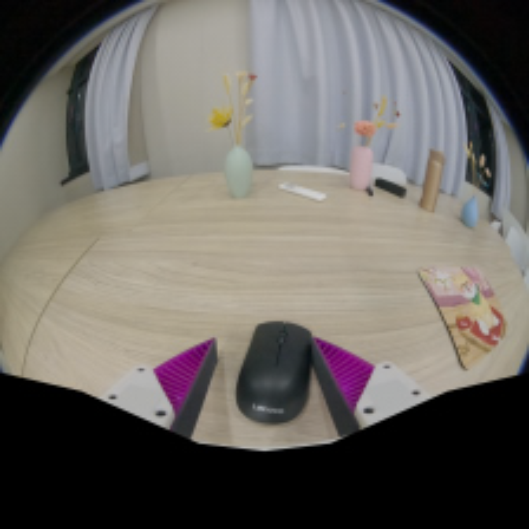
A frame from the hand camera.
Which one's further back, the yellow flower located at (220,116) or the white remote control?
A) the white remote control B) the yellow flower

A) the white remote control

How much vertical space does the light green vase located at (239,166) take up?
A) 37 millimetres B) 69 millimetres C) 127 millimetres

C) 127 millimetres

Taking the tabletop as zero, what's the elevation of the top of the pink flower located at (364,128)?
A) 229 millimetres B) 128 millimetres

A) 229 millimetres

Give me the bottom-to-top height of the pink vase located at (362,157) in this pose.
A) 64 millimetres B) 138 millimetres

B) 138 millimetres

